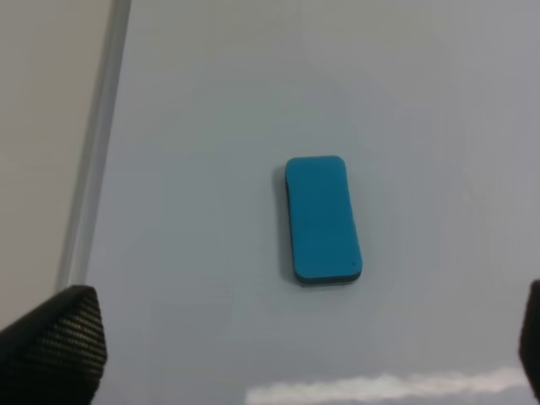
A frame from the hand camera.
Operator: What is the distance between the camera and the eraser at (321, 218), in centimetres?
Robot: About 39 centimetres.
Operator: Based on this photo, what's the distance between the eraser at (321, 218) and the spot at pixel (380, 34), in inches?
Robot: About 8 inches.
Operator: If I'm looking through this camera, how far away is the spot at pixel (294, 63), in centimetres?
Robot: About 47 centimetres.
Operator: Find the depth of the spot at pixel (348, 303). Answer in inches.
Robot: About 15 inches.
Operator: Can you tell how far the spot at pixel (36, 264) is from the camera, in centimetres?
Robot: About 40 centimetres.
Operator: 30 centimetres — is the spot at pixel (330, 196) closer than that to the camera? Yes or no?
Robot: No.
